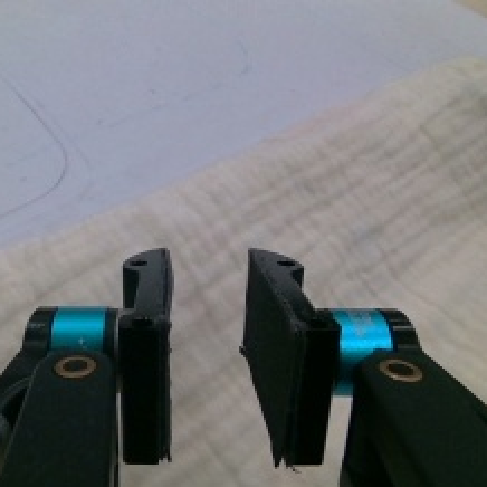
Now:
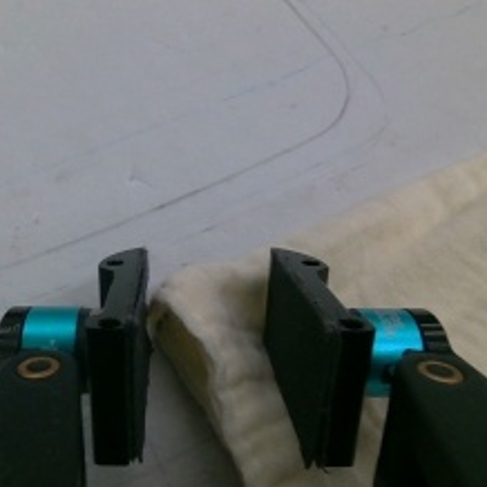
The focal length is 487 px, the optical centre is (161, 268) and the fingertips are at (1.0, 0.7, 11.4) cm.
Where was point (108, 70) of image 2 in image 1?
out of view
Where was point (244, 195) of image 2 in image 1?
out of view
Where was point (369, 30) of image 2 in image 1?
[88, 124]
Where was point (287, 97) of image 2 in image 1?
[20, 173]
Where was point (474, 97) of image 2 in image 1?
[154, 164]
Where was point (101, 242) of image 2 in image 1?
out of view
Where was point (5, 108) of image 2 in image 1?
out of view
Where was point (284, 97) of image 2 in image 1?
[18, 173]
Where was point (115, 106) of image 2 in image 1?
out of view
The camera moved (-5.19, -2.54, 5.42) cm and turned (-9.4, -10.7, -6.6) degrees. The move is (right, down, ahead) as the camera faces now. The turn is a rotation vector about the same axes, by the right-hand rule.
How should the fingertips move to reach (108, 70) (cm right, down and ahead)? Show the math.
Match in image 1: out of view, so can't triangulate
Depth by eye ≈ 14.9 cm
Right of the camera = (x − centre x) × depth / focal length = (108 − 161) × 14.9 / 487 = -1.6 cm
Down from the camera = (y − centre y) × depth / focal length = (70 − 268) × 14.9 / 487 = -6.1 cm
From the fingertips = (right, down, depth) − fingertips = (-1.6, -6.1, 14.9) − (1.0, 0.7, 11.4) = (-2.6, -6.8, 3.5) cm
Would the fingertips close on that exact spot? no
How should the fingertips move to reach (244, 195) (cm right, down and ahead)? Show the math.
Match in image 1: out of view, so can't triangulate
Depth by eye ≈ 12.9 cm
Right of the camera = (x − centre x) × depth / focal length = (244 − 161) × 12.9 / 487 = 2.2 cm
Down from the camera = (y − centre y) × depth / focal length = (195 − 268) × 12.9 / 487 = -1.9 cm
From the fingertips = (right, down, depth) − fingertips = (2.2, -1.9, 12.9) − (1.0, 0.7, 11.4) = (1.2, -2.6, 1.5) cm
Would the fingertips close on that exact spot? no
